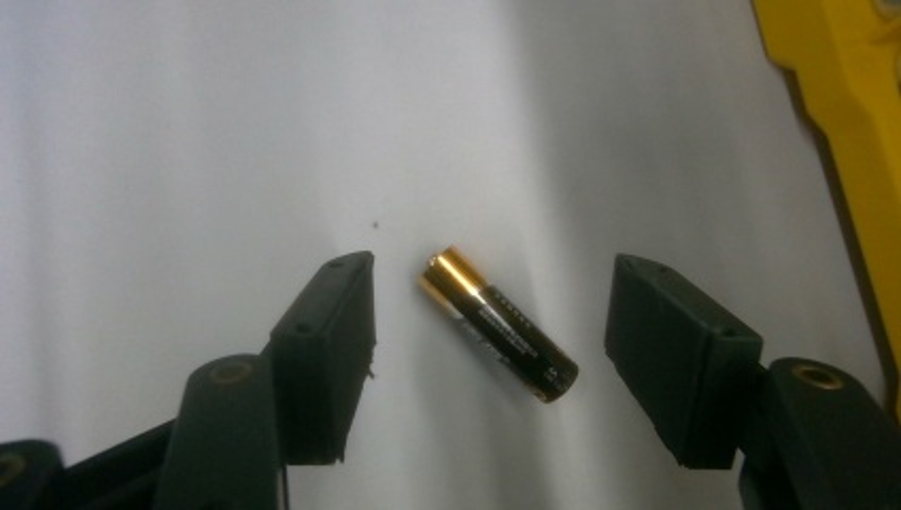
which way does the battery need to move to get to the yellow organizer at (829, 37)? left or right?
Right.
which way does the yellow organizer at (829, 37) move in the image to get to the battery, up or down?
Down.
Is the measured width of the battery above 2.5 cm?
No.
